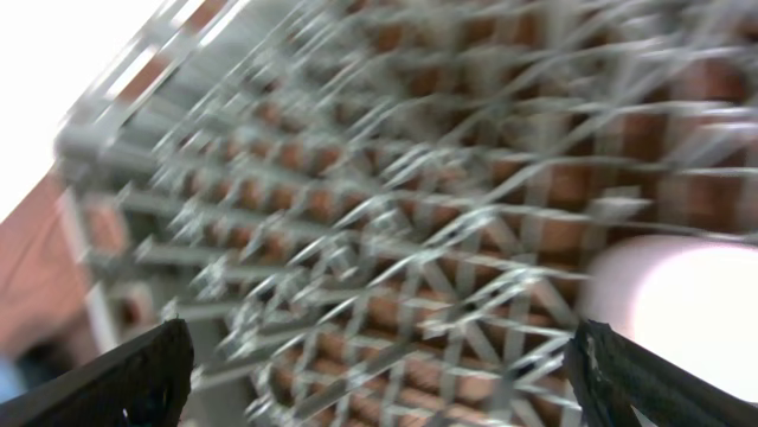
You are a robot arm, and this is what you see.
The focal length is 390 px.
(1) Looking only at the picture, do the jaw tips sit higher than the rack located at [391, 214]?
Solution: No.
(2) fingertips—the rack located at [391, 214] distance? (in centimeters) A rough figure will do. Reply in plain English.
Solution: About 21 cm straight-line.
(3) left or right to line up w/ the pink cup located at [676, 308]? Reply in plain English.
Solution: From what I can see, right.
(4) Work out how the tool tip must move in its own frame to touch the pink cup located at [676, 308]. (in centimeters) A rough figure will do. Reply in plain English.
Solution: Move 13 cm right, 4 cm down and 7 cm forward.
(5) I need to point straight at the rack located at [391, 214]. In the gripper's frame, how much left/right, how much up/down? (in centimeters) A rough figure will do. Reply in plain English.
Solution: The alignment correction needed for the rack located at [391, 214] in the tool frame is 1 cm right and 5 cm down.
